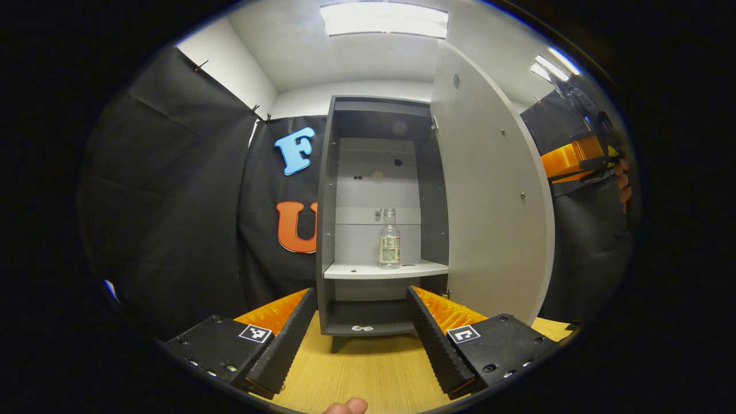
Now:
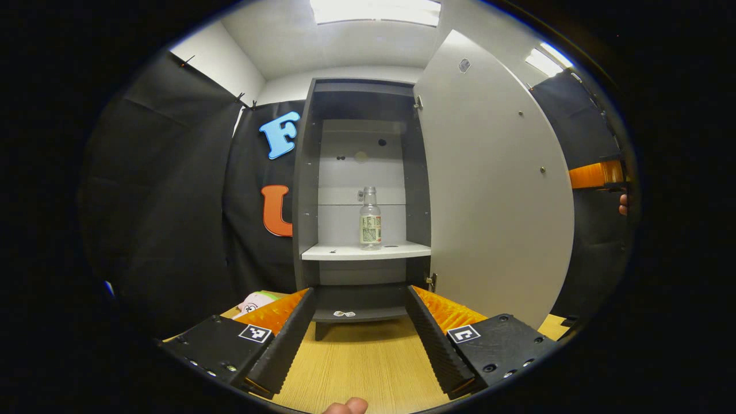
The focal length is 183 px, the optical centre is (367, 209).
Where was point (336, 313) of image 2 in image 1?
[354, 327]
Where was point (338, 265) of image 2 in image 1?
[356, 282]
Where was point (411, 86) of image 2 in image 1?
[428, 106]
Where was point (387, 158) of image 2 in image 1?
[403, 179]
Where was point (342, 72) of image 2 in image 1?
[354, 88]
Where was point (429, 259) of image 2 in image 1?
[446, 277]
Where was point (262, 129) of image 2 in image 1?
[277, 143]
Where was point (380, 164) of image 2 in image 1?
[397, 184]
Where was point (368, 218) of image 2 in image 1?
[388, 239]
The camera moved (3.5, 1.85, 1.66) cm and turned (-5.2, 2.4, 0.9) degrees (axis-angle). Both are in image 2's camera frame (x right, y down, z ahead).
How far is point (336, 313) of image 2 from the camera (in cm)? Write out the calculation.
Match in image 1: (354, 327)
Lens distortion: too large to triangulate
Depth ≈ 40.8 cm
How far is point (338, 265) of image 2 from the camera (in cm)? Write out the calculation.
Match in image 1: (356, 282)
Lens distortion: too large to triangulate
Depth ≈ 63.5 cm
